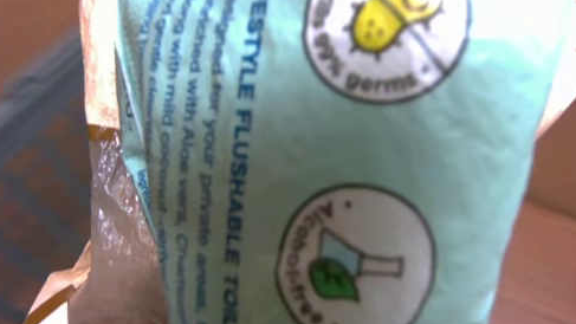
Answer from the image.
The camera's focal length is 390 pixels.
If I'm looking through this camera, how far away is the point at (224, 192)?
6.6 centimeters.
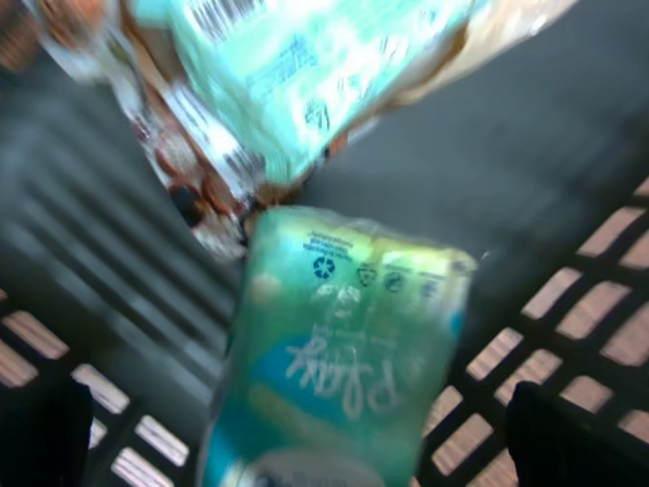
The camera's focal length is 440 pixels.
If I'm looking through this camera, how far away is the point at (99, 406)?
17.6 centimeters.
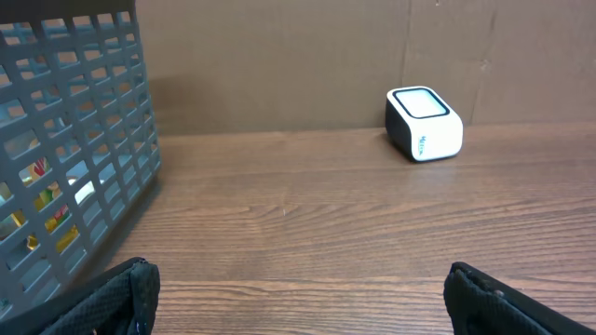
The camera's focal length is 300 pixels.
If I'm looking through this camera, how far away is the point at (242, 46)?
56.3 centimeters.
